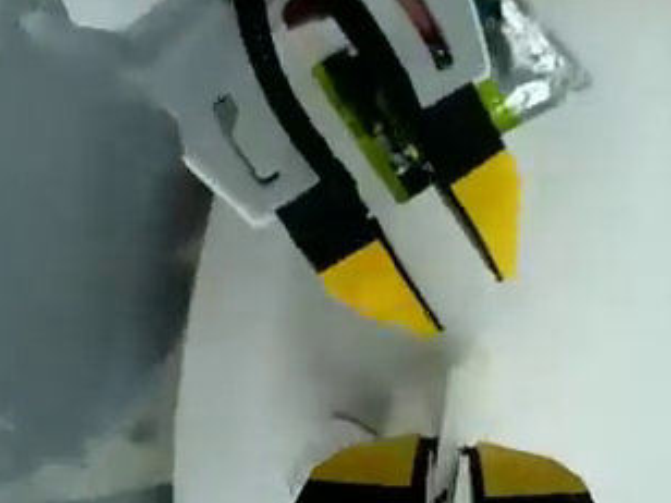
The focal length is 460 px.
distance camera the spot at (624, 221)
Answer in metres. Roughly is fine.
0.25 metres
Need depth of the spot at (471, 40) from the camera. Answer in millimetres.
108 millimetres
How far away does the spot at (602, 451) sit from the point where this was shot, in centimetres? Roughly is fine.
24 centimetres
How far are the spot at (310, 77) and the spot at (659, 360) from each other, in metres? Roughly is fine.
0.31 metres
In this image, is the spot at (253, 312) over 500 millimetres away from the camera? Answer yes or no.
no
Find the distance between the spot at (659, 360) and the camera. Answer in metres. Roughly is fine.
0.24 metres
